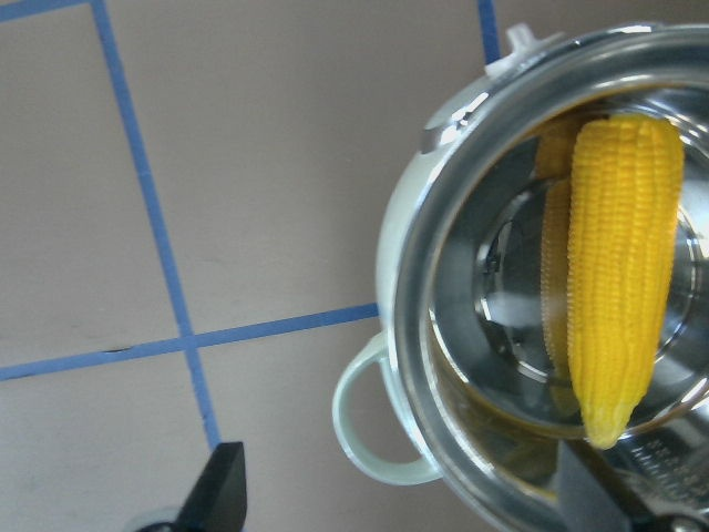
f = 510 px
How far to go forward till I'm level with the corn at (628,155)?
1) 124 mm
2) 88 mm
2)

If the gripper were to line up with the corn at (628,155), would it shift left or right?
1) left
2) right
2)

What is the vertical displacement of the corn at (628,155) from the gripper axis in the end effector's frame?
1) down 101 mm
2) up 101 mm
2)

